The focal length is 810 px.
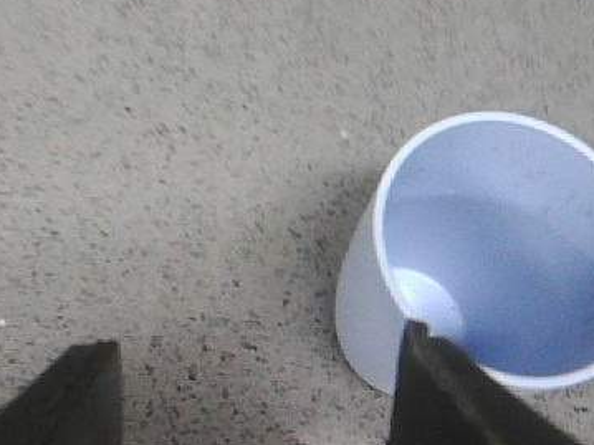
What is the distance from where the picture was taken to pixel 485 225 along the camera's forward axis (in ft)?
0.944

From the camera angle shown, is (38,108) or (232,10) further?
(232,10)

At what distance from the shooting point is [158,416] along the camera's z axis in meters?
0.292

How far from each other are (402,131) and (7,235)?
0.169 metres

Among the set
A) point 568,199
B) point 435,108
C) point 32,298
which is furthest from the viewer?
point 435,108

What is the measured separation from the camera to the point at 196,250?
0.317m

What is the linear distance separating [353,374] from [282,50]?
0.144 metres

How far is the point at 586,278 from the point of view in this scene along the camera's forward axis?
0.252 m

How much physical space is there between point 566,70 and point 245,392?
0.210 m

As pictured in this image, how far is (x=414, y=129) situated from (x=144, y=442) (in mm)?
171

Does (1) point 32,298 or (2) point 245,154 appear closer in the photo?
(1) point 32,298

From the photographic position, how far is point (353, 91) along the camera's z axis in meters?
0.355

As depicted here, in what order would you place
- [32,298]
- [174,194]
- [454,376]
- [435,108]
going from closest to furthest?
1. [454,376]
2. [32,298]
3. [174,194]
4. [435,108]

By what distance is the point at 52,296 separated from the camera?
0.300 m

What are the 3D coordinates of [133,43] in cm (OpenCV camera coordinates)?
(-7.1, -7.7, 34.5)

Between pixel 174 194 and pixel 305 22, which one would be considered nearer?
pixel 174 194

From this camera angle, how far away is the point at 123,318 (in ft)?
0.991

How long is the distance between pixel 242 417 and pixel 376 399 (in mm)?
51

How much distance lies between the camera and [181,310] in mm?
307

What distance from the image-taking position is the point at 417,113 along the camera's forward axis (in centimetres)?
35.7

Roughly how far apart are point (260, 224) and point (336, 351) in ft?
0.192

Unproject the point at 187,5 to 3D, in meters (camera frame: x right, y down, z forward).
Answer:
(-0.049, -0.097, 0.357)

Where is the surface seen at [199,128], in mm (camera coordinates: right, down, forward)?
(-41, -39, 336)
